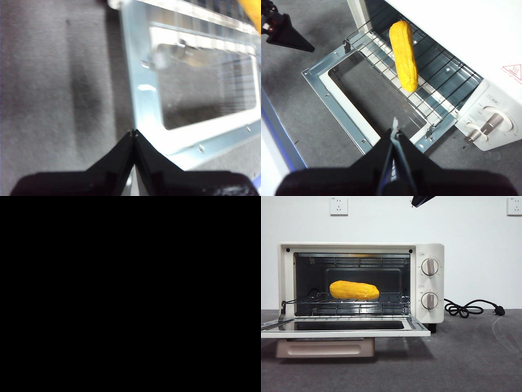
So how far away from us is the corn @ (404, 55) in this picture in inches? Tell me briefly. About 11.8 in from the camera.
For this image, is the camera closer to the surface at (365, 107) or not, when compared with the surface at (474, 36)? no
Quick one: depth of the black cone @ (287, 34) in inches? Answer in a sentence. The black cone @ (287, 34) sits about 13.1 in away.
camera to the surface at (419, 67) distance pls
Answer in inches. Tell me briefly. About 15.3 in from the camera.
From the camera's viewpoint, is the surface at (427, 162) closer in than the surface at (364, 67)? yes
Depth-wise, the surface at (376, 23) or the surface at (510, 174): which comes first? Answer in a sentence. The surface at (510, 174) is closer to the camera.
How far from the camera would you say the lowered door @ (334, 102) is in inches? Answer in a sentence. The camera is 14.0 in from the lowered door @ (334, 102).
